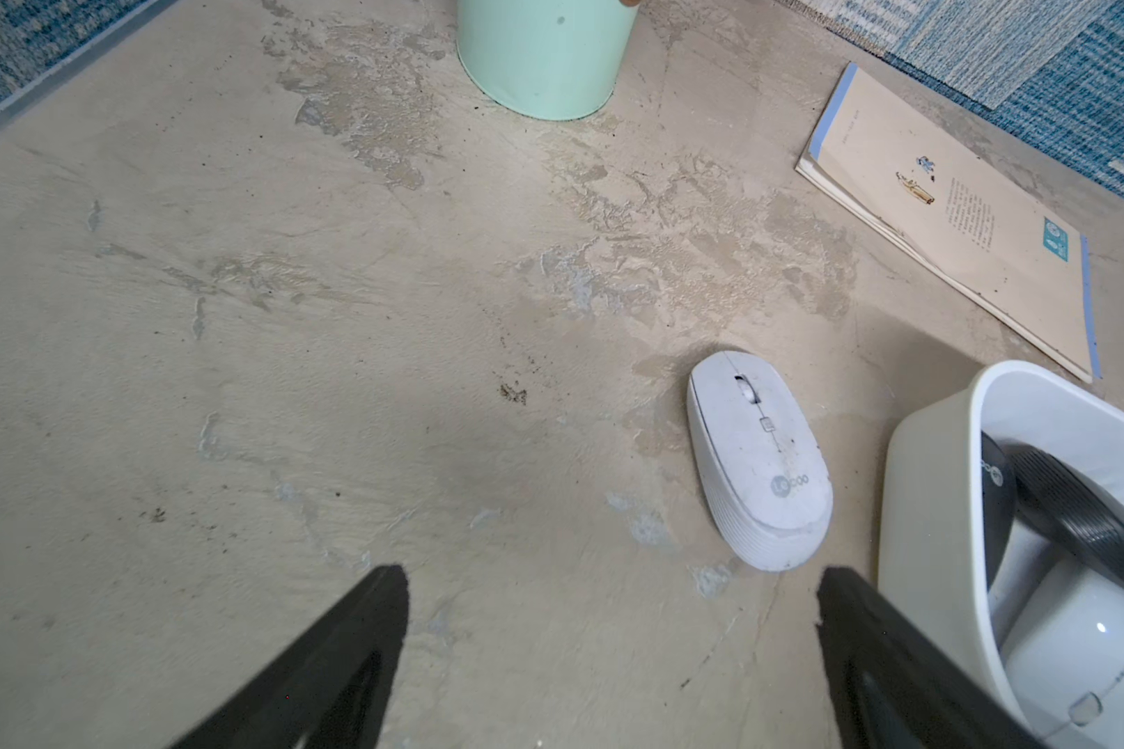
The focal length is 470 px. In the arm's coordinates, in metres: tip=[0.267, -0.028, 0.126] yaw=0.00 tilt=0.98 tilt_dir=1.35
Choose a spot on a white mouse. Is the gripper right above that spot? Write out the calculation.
White mouse: pixel (758, 454)
Spot straight below the gripper: (535, 588)
Gap right in the picture ~ 0.092 m
Gap up in the picture ~ 0.050 m
Picture right, in the arm's axes = (cos(yaw), sin(yaw)) = (cos(0.00), sin(0.00)) = (1.000, 0.000)
Picture up, in the arm's axes = (-sin(yaw), cos(yaw)) = (0.000, 1.000)
Move = gap right * picture right + gap up * picture up = 0.092 * (1.000, 0.000) + 0.050 * (0.000, 1.000) = (0.092, 0.050) m
Goal = tip + move = (0.267, -0.028) + (0.092, 0.050) = (0.359, 0.022) m
Length of the move = sqrt(0.092**2 + 0.050**2) = 0.105 m
Lined up (within 0.02 m)? 0.105 >= 0.02, so no
